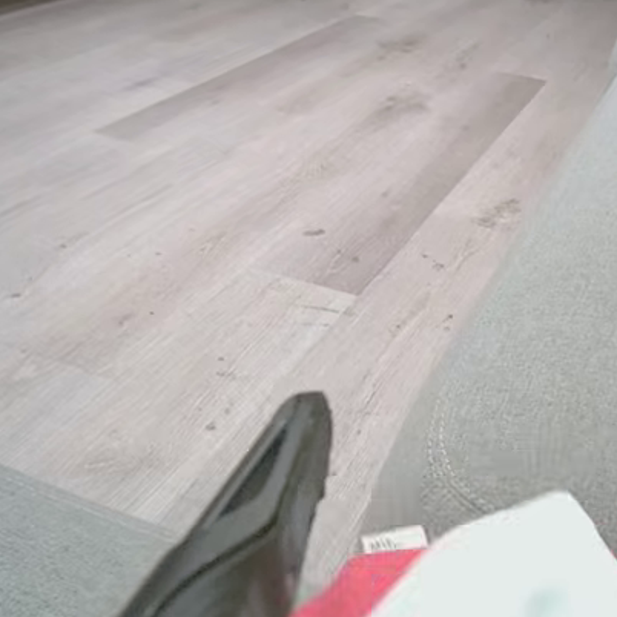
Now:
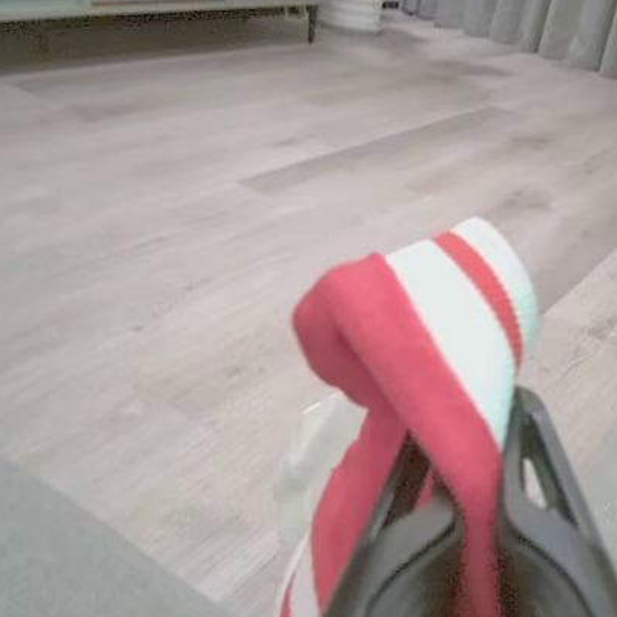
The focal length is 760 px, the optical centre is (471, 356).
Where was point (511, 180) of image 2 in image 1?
[384, 86]
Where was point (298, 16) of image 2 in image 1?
out of view
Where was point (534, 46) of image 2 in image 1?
out of view
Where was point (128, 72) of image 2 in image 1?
out of view
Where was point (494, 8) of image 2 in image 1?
out of view
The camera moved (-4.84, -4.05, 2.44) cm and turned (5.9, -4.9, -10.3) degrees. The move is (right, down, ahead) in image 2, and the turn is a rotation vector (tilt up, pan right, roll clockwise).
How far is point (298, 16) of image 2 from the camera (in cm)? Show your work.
Same point in image 1: out of view, so can't triangulate
Depth by eye ≈ 297.4 cm
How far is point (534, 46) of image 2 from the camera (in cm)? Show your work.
Same point in image 1: out of view, so can't triangulate
Depth by eye ≈ 341.0 cm
